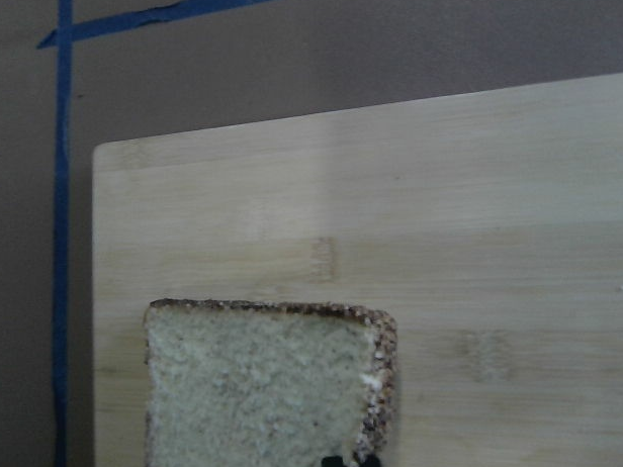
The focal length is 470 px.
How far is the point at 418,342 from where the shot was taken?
0.600ft

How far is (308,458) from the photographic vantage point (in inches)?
5.86

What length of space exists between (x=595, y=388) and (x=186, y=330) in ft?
0.481

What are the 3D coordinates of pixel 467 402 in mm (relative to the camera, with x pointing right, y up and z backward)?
(59, -64, -176)

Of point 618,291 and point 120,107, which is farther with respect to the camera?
point 120,107

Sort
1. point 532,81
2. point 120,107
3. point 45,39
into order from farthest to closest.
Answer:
point 45,39
point 120,107
point 532,81

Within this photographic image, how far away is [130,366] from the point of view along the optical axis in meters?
0.220

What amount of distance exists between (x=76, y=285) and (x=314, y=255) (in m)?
0.133

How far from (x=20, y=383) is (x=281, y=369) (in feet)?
0.575

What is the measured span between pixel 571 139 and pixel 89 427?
9.99 inches

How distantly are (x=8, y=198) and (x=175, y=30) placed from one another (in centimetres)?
13.4

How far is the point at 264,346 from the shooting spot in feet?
0.516

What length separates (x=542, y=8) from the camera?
19.4 centimetres

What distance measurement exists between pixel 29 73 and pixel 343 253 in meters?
0.217

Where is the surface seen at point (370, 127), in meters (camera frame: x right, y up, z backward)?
(0.025, 0.045, -0.199)

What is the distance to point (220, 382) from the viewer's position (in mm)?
162

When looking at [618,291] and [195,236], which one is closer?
[618,291]

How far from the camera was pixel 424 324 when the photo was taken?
0.183 meters

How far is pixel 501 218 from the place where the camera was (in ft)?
0.589

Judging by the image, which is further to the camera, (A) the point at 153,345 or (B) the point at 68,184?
(B) the point at 68,184

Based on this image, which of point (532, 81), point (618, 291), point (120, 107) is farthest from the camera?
point (120, 107)

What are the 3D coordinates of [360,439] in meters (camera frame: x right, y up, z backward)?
(0.015, -0.063, -0.144)

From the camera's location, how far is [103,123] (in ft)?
0.825
